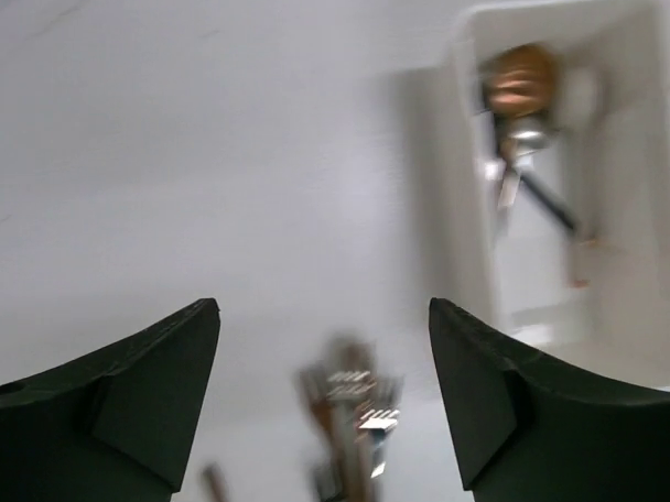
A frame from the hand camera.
Q1. How far from the camera would you say the forks near (352, 430) is? (in cm)
A1. 35.4cm.

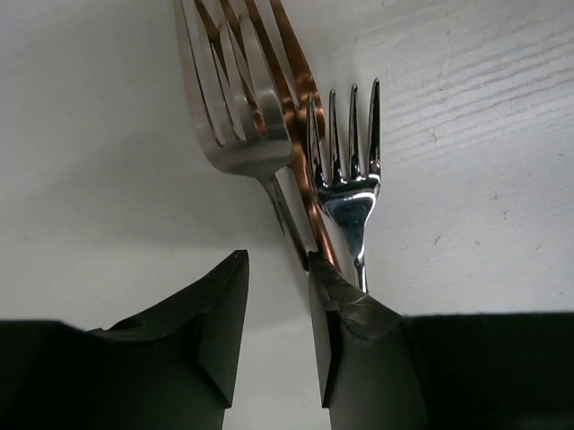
Q2. How far from the camera would you say the copper fork near (308, 87) is? (in cm)
A2. 11.1cm.

